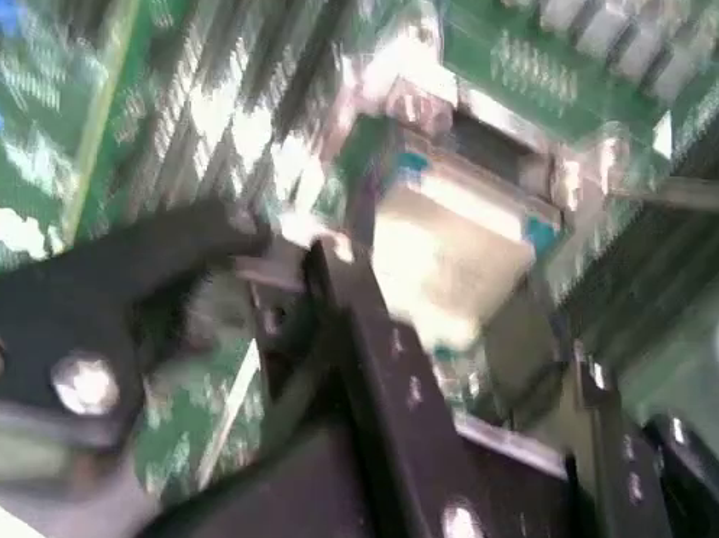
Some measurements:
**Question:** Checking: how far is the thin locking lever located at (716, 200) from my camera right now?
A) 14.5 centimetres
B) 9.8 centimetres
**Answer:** A) 14.5 centimetres

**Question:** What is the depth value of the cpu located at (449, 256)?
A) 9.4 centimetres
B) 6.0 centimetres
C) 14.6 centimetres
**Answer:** C) 14.6 centimetres

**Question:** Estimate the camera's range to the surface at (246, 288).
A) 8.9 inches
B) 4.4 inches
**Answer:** B) 4.4 inches

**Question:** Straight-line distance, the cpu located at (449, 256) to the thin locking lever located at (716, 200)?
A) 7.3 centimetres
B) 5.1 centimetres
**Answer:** A) 7.3 centimetres

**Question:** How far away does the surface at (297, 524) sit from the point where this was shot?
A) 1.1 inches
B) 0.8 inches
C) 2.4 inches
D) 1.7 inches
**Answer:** C) 2.4 inches

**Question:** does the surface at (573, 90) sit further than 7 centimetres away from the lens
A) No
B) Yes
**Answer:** B) Yes

